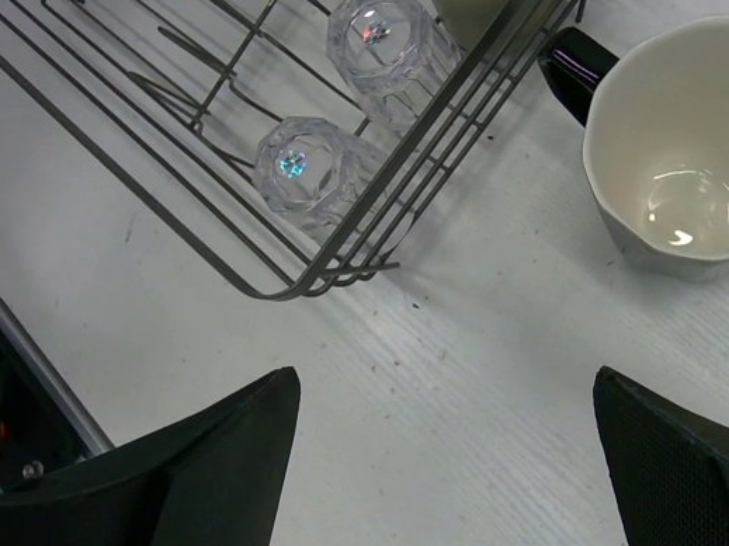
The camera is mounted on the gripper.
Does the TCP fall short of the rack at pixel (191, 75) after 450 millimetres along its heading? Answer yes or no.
no

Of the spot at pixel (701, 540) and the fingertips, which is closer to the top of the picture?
the fingertips

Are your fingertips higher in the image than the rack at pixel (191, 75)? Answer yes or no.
no

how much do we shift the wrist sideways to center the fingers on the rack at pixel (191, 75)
183 millimetres left

